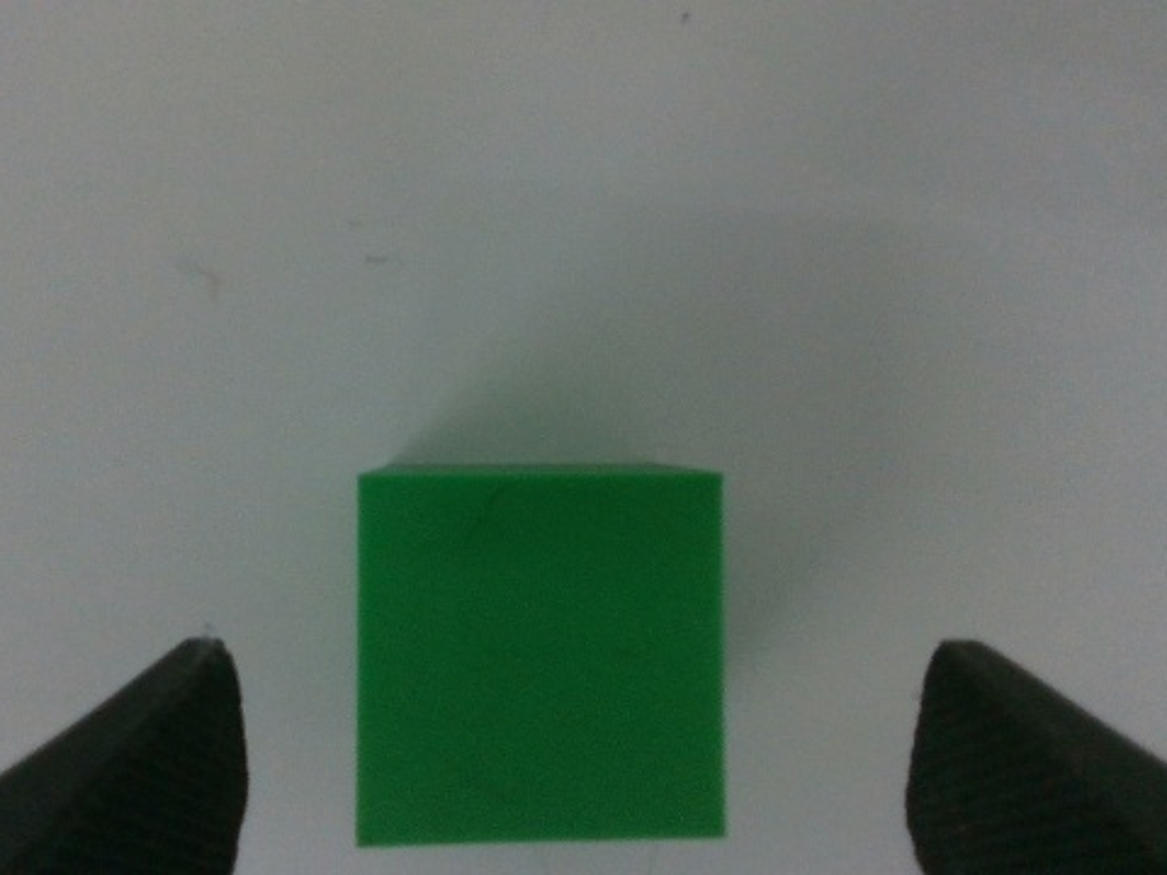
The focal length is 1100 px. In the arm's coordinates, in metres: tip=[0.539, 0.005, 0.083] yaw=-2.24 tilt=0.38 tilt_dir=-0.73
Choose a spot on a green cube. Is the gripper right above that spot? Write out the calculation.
Green cube: at (543, 655)
Where the gripper would land: (563, 679)
Gap right in the image ~ -0.003 m
Gap up in the image ~ 0.003 m
Image right, in the arm's axes = (cos(yaw), sin(yaw)) = (cos(-2.24), sin(-2.24)) = (-0.620, -0.784)
Image up, in the arm's axes = (-sin(yaw), cos(yaw)) = (0.784, -0.620)
Move = gap right * image right + gap up * image up = -0.003 * (-0.620, -0.784) + 0.003 * (0.784, -0.620) = (0.004, 0.000) m
Target = tip + move = (0.539, 0.005) + (0.004, 0.000) = (0.543, 0.005) m
Distance to move = sqrt(0.004**2 + 0.000**2) = 0.004 m
Lined up (within 0.02 m)? 0.004 < 0.02, so yes
